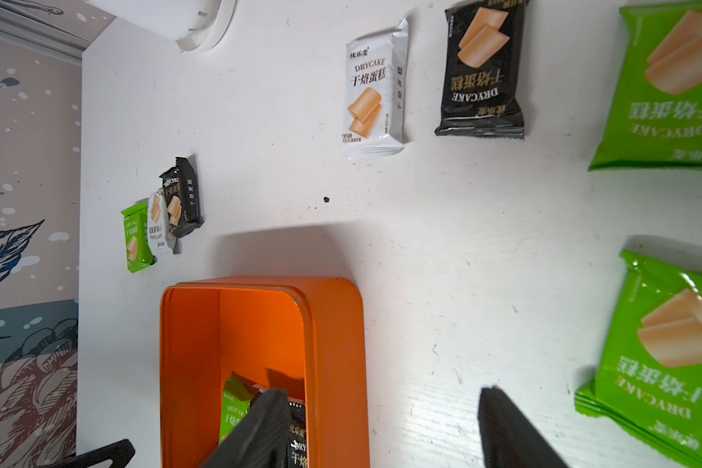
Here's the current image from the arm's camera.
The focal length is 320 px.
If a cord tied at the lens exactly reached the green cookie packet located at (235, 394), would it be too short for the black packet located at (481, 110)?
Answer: no
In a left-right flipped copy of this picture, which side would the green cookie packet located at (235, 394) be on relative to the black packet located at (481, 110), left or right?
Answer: right
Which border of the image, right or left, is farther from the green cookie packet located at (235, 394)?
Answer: right
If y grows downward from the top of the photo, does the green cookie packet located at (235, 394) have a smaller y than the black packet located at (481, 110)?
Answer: no
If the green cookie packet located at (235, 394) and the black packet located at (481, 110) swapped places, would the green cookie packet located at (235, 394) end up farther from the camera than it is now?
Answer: no
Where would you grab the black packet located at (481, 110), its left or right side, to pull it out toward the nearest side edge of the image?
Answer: right
